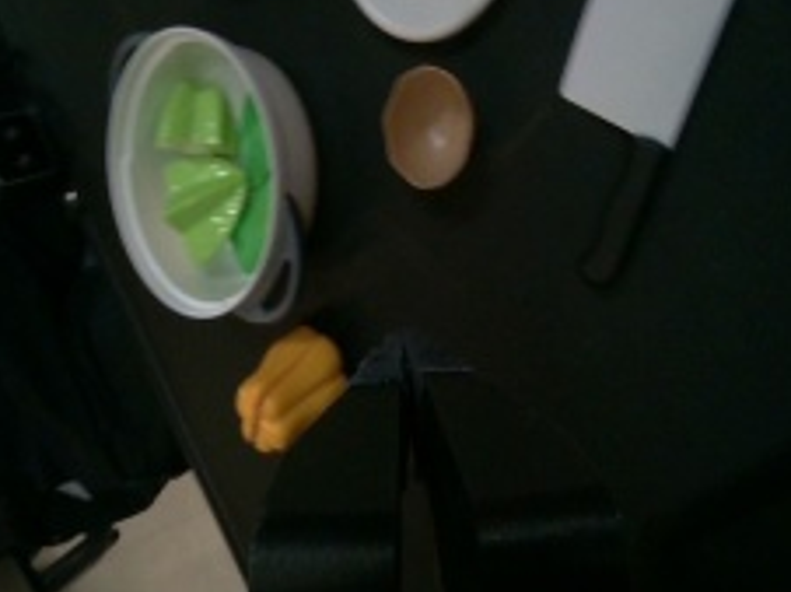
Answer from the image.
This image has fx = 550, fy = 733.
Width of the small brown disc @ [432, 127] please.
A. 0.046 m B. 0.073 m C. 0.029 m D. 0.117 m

A

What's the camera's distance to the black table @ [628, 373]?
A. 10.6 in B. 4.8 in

A

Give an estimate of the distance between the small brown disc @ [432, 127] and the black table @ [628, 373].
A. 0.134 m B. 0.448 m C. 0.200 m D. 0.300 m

A

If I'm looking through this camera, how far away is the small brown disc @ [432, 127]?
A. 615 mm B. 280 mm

B

